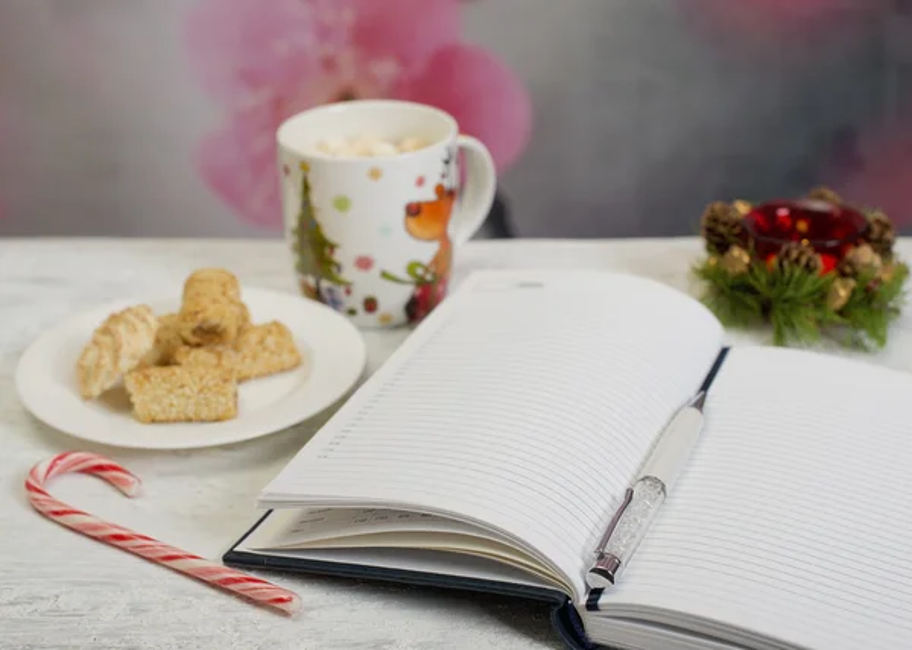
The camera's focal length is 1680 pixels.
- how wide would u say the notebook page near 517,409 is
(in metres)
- 0.140 metres
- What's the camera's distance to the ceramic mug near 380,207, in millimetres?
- 873 millimetres
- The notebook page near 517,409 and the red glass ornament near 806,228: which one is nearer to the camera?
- the notebook page
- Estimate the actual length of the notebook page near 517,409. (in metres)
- 0.206 metres
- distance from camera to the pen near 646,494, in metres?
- 0.668 metres
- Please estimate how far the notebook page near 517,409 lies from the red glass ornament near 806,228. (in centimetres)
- 27.5 centimetres
